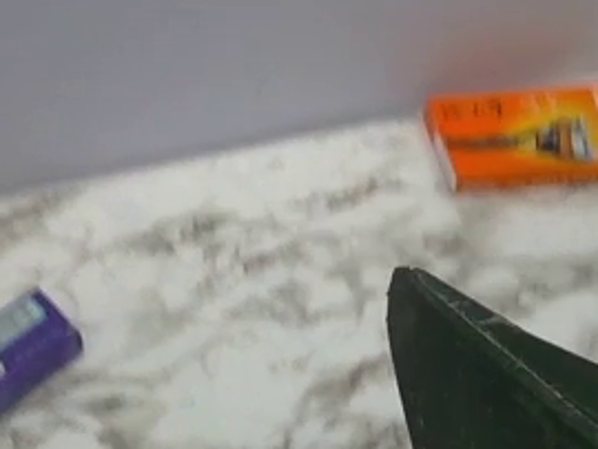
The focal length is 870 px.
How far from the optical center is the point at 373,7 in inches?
28.06

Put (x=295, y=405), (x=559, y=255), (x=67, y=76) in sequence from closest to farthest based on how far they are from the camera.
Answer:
(x=295, y=405)
(x=67, y=76)
(x=559, y=255)

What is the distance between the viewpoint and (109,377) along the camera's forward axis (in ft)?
2.047

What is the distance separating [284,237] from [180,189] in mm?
103

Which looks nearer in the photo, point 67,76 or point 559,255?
point 67,76

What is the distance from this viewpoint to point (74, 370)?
625 millimetres

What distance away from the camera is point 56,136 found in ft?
2.311

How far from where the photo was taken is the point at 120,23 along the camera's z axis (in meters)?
0.642

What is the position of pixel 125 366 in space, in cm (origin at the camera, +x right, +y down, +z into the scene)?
(-12.8, 10.4, 63.0)

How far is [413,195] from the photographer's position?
751 millimetres

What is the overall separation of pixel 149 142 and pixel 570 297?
359 millimetres

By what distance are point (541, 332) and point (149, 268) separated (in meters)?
0.299

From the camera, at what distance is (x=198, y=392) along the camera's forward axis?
62.0 cm

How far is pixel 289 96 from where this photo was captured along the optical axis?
2.485 ft

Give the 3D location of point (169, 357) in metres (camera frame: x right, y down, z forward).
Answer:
(-0.096, 0.097, 0.637)

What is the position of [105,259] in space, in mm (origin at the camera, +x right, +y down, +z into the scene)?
(-158, 29, 692)

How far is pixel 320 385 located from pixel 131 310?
0.503 ft

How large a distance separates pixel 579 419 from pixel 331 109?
708 mm

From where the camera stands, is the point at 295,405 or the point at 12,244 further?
the point at 12,244

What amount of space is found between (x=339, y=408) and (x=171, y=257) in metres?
0.182

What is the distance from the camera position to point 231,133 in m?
0.768

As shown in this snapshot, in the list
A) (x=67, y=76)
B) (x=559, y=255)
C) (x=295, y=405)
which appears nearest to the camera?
(x=295, y=405)

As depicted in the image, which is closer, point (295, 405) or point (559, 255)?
point (295, 405)
